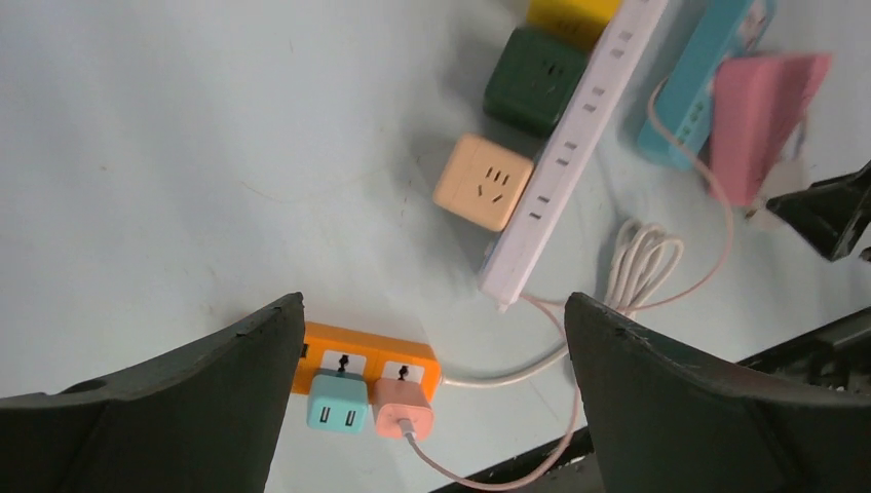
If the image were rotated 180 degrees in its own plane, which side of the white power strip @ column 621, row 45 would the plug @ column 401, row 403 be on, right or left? right
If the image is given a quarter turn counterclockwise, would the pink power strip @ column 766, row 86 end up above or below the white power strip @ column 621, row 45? above
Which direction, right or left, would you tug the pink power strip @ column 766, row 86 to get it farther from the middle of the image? right
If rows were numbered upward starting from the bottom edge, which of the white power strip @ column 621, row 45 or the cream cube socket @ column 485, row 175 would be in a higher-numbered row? the white power strip
